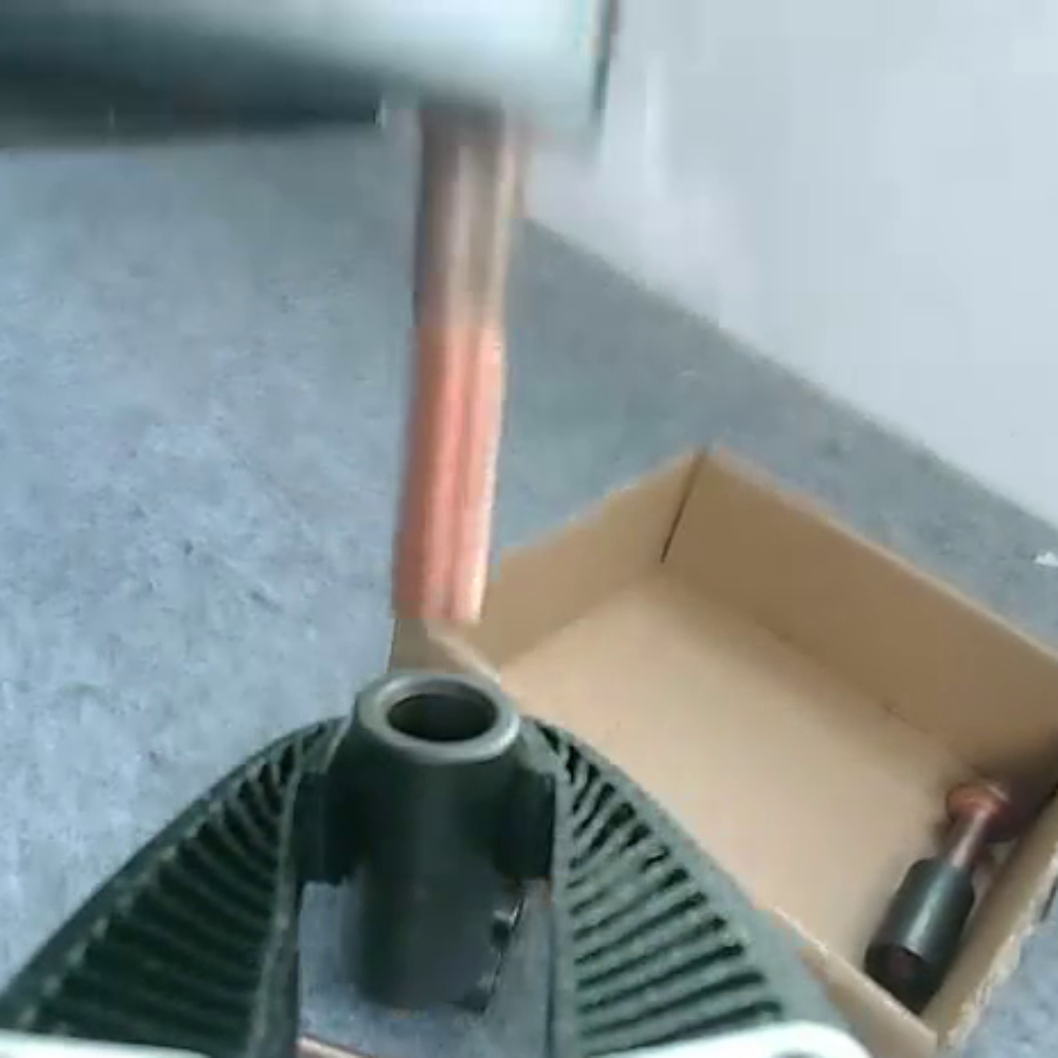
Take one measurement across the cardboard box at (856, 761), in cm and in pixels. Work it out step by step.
True size ~ 16.0 cm
Opposite edges: (573, 523), (1040, 915)
Size in the image = sqrt((1040 - 573)**2 + (915 - 523)**2) = 610 px
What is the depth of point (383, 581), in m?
0.359
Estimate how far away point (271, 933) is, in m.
0.089
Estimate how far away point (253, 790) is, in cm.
10.7
